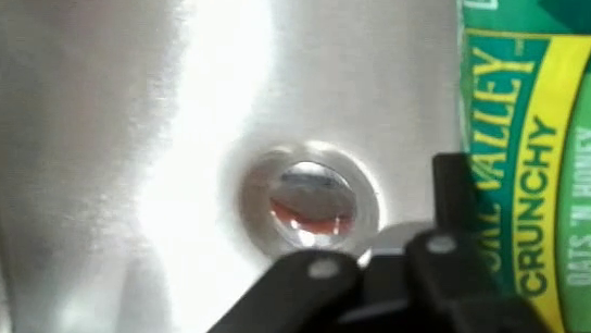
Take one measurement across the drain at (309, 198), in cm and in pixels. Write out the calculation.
Physical size ≈ 6.5 cm
Edges: (240, 200), (376, 198)
Size in pixels = sqrt((376 - 240)^2 + (200 - 198)^2) = 136 px
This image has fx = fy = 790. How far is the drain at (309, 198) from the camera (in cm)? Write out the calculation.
Depth = focal length * physical size / size in pixels = 790 * 6.5 / 136 = 37.8 cm
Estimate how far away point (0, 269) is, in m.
0.409
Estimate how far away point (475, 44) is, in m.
0.144
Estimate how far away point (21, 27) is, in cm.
35.9
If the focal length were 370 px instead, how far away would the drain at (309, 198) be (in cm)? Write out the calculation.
Depth = focal length * physical size / size in pixels = 370 * 6.5 / 136 = 17.7 cm
